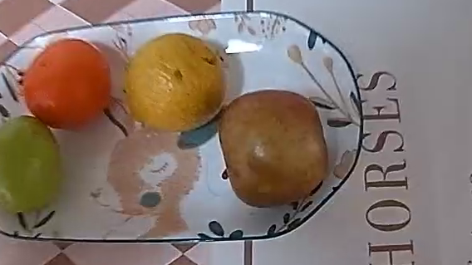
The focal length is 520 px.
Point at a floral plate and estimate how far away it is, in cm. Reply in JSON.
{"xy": [134, 184], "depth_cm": 32.8}
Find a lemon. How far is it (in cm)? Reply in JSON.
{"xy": [175, 76], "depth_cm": 28.9}
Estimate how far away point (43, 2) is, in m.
0.411
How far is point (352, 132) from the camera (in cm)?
30.4
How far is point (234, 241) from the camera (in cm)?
31.5
